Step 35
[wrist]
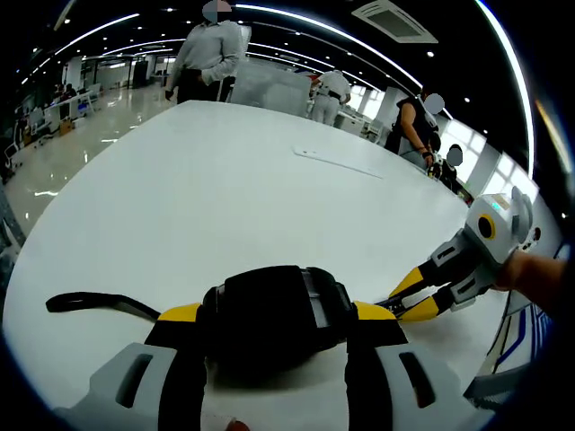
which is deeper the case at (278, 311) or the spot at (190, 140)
Comparing the spot at (190, 140) and the case at (278, 311), the more distant object is the spot at (190, 140).
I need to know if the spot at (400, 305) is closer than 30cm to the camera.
yes
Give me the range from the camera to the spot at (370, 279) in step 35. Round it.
The spot at (370, 279) in step 35 sits 21cm from the camera.
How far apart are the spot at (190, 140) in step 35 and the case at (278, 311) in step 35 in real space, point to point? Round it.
The case at (278, 311) in step 35 lies at a distance from the spot at (190, 140) in step 35 of about 42cm.
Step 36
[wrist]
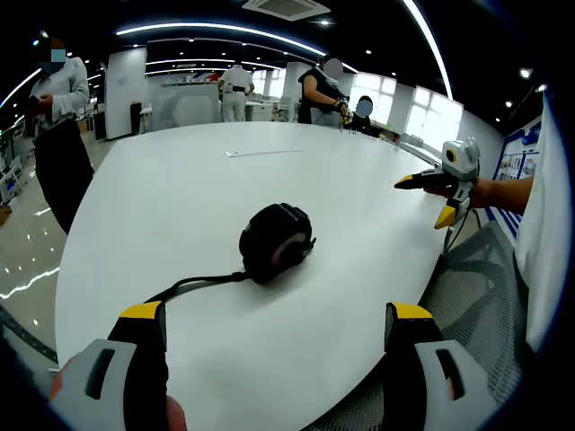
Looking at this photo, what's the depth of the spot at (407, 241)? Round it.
The spot at (407, 241) has a depth from the camera of 34cm.
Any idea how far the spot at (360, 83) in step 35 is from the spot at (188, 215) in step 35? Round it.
The straight-line distance between the spot at (360, 83) in step 35 and the spot at (188, 215) in step 35 is 735cm.
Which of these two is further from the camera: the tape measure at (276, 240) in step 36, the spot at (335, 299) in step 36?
Looking at the tape measure at (276, 240) in step 36 and the spot at (335, 299) in step 36, the one further back is the spot at (335, 299) in step 36.
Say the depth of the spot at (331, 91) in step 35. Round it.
The estimated depth of the spot at (331, 91) in step 35 from the camera is 209cm.
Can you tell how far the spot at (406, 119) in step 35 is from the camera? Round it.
Looking through the camera, the spot at (406, 119) in step 35 is about 107cm away.
